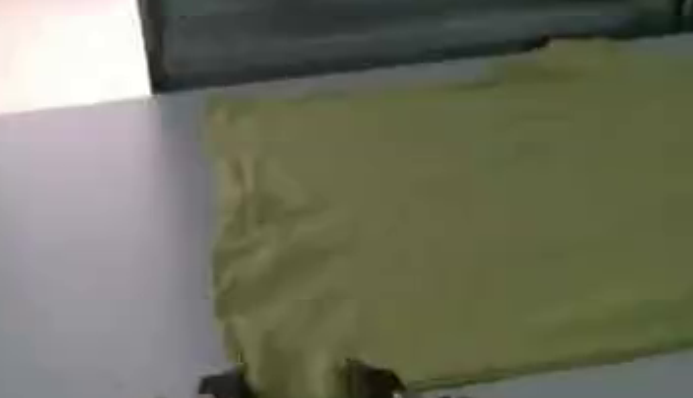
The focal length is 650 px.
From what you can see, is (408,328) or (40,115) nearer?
(408,328)

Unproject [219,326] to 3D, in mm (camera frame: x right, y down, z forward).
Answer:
(-53, 53, 263)

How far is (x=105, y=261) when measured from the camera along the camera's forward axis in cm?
31.6

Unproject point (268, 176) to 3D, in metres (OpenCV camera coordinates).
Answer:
(-0.050, -0.014, 0.406)

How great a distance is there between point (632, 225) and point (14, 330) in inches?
11.53

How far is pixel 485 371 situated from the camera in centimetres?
23.2

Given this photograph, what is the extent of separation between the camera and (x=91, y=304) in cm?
27.9

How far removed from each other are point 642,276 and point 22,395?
253 mm

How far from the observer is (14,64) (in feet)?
5.27

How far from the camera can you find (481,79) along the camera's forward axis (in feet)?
2.01

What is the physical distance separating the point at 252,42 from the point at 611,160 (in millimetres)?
907

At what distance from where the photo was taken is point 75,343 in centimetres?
25.2

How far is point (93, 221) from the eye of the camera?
1.189 ft

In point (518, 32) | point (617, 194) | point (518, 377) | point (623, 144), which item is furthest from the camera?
point (518, 32)

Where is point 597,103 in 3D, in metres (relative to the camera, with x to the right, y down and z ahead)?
(0.188, -0.072, 0.527)

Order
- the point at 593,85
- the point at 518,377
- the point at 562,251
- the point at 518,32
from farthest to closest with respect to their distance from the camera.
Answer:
the point at 518,32 → the point at 593,85 → the point at 562,251 → the point at 518,377

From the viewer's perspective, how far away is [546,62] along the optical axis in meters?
0.65

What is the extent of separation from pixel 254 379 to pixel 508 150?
27.1cm

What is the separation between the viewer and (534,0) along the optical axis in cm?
145.3

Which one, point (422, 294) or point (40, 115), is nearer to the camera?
point (422, 294)

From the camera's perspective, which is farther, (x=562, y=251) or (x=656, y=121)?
(x=656, y=121)

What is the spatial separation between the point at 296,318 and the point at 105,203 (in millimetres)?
181

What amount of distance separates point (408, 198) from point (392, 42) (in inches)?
35.31
